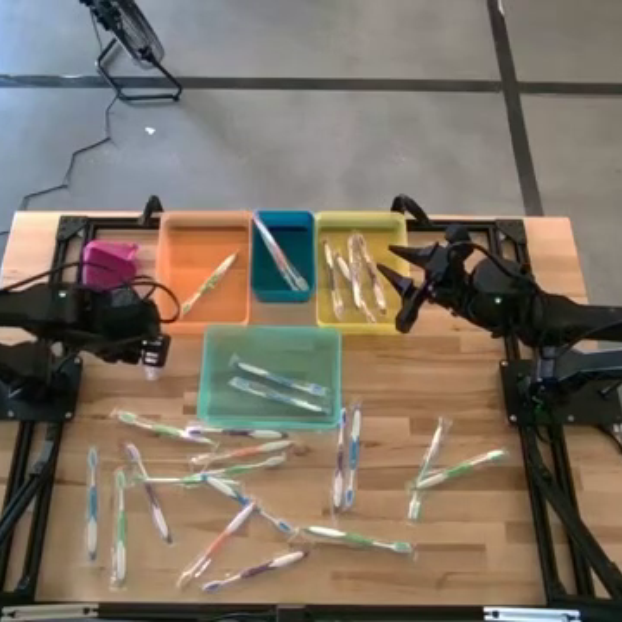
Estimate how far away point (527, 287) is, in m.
0.727
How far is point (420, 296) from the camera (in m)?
0.846
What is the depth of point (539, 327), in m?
0.771
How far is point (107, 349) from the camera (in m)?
0.848
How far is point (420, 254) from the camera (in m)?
0.859
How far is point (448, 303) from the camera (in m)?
0.827
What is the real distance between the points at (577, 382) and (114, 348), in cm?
74.6
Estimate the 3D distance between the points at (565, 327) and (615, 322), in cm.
6.1
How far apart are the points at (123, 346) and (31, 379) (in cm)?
16.0
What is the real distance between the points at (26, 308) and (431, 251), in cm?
58.4
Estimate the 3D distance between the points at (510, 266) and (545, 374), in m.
0.267
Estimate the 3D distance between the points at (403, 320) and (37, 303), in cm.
51.1
